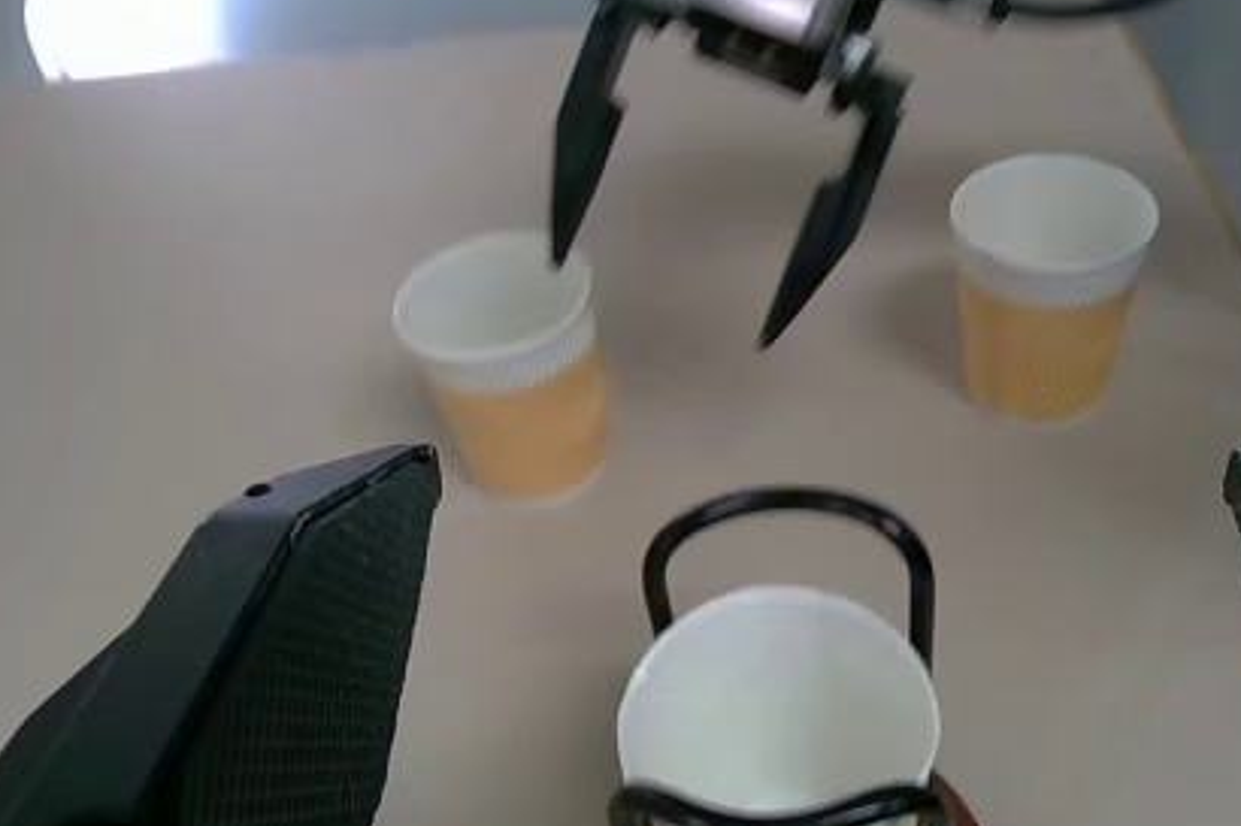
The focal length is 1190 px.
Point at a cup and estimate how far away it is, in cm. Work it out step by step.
Pixel: (1048, 228)
Edge pixels: (996, 406), (1072, 154)
Apparent span = √((1072 − 996)² + (406 − 154)²) = 263 px
Actual span ≈ 9.6 cm
Distance = focal length × actual span / apparent span = 1190 × 9.6 / 263 = 43.4 cm
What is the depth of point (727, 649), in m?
0.266
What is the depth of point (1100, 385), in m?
0.446
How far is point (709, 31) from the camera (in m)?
0.297
